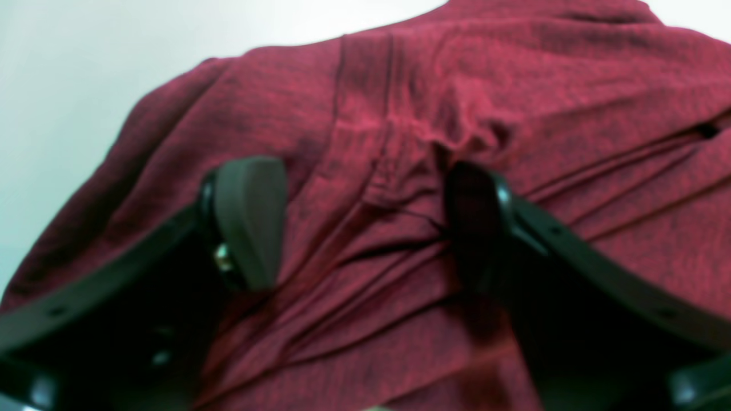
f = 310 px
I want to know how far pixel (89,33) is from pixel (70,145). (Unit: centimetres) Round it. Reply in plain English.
From pixel (89,33) to pixel (70,145) it is 5 cm.
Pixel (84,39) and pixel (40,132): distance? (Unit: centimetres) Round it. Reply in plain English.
The 3D distance between pixel (84,39) and pixel (40,132) comes to 5 cm.
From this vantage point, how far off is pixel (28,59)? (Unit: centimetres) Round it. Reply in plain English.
The distance between the camera and pixel (28,59) comes out to 14 cm.
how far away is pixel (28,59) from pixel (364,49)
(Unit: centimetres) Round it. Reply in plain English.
Measured point to point, pixel (364,49) and pixel (28,59) are 15 cm apart.
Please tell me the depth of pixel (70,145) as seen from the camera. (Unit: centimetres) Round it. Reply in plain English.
Pixel (70,145) lies at roughly 13 cm from the camera.
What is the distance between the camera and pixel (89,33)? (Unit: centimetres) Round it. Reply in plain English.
Seen from the camera, pixel (89,33) lies at a depth of 14 cm.
